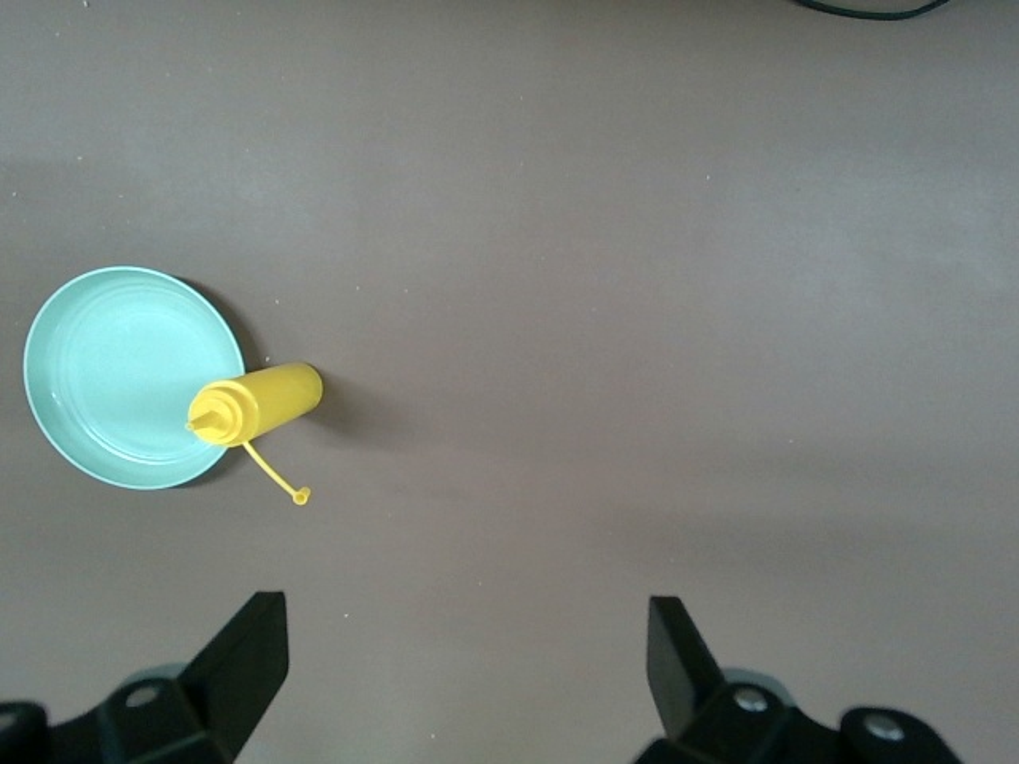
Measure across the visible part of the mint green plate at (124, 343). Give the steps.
Actual span ~ 19.6 cm
Edge pixels: (106, 481), (154, 271)
Span in the image = sqrt((154 - 106)**2 + (481 - 271)**2) = 215 px
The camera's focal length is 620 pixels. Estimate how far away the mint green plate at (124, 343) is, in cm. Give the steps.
Distance from the camera = focal length * actual span / span in the image = 620 * 19.6 / 215 = 56.5 cm
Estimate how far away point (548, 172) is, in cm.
52.2
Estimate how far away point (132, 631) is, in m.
0.602
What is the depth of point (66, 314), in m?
0.540
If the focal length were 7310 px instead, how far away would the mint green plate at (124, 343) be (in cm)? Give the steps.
Distance from the camera = focal length * actual span / span in the image = 7310 * 19.6 / 215 = 666.4 cm
